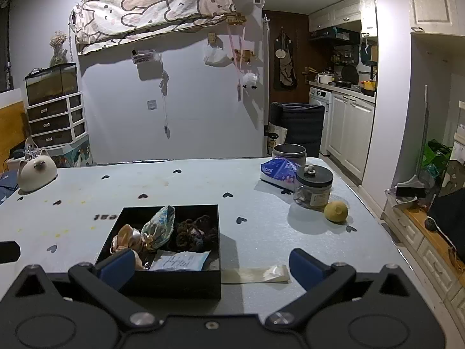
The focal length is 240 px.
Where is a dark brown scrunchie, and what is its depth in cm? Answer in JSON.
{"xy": [196, 233], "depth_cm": 42.7}
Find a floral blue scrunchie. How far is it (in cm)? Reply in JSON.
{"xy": [159, 225], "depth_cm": 39.3}
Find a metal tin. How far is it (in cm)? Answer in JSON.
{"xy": [289, 155], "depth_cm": 71.3}
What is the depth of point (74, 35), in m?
1.065
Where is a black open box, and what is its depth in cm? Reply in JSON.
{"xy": [176, 284], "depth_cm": 33.2}
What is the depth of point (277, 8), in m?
2.489
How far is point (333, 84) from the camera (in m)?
2.440
